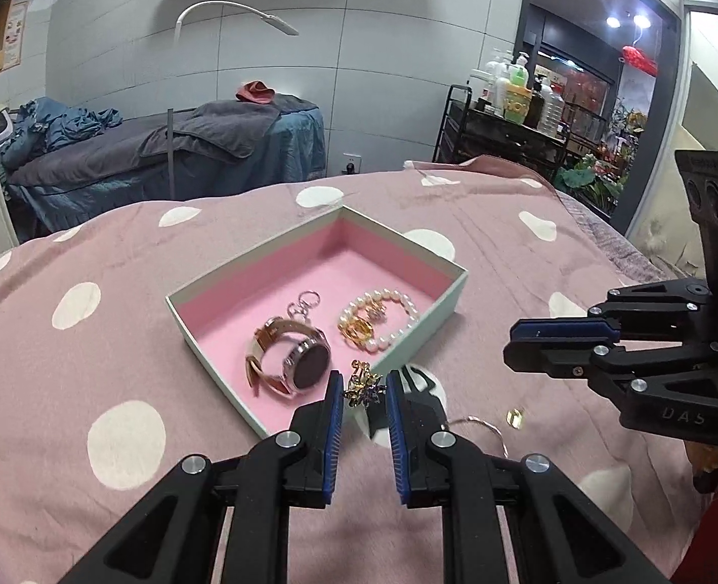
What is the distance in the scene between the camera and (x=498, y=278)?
315 mm

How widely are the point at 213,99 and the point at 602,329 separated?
66.57 inches

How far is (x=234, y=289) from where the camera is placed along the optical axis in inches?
10.08

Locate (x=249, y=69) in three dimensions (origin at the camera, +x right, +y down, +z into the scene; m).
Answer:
(-0.511, -1.041, 1.112)

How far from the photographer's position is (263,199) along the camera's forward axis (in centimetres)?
42.0

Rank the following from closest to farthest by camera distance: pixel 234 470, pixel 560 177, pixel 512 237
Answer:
pixel 234 470 < pixel 512 237 < pixel 560 177

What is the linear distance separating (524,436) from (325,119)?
4.680 ft

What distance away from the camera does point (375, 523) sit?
0.471 ft

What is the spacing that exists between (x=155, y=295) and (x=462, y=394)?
0.292m

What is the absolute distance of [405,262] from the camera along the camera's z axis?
29.4cm

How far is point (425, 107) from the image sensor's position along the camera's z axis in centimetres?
117.1

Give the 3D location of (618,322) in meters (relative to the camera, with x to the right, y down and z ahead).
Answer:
(0.131, 0.015, 0.116)

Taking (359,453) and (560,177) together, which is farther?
(560,177)

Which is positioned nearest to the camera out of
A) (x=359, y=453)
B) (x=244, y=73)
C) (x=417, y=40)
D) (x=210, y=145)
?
(x=359, y=453)

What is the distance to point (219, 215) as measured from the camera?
1.233ft

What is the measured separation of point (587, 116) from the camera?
3.141 meters

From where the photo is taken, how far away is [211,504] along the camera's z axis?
5.7 centimetres

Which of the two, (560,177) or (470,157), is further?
(560,177)

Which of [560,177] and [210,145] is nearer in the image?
[210,145]

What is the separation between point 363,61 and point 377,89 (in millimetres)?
148

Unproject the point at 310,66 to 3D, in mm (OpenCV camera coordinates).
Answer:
(-215, -998, 1103)

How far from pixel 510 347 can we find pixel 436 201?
0.334m

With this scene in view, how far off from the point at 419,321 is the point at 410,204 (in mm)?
257
